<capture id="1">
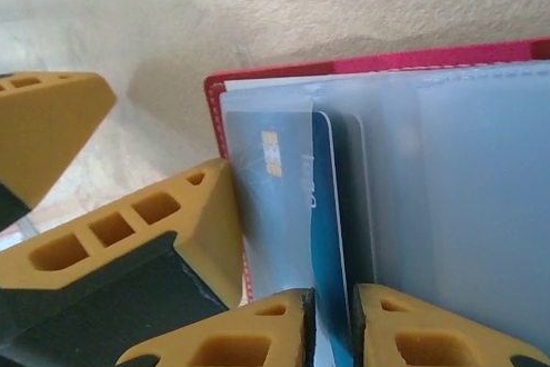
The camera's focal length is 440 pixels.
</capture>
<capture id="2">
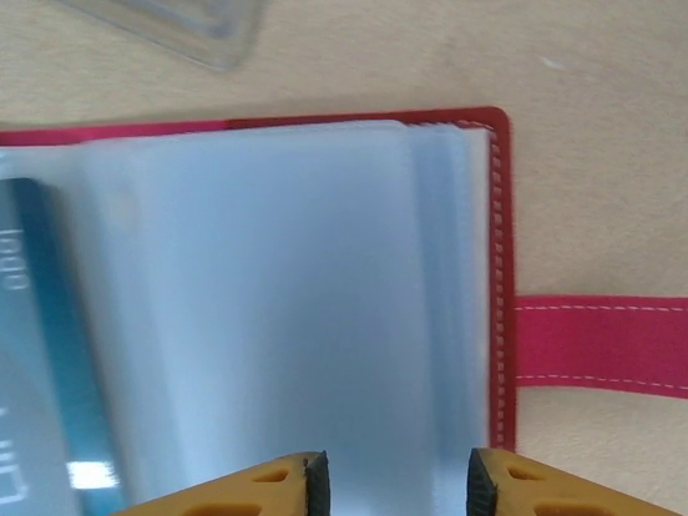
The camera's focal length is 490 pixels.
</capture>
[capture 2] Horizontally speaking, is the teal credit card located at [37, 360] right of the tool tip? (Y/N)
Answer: N
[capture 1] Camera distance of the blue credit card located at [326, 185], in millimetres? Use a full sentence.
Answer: The photo places the blue credit card located at [326, 185] at a depth of 96 millimetres.
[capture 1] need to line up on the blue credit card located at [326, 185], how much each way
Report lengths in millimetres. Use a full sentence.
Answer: The gripper is lined up with the blue credit card located at [326, 185] once it moves 2 millimetres left and 22 millimetres up.
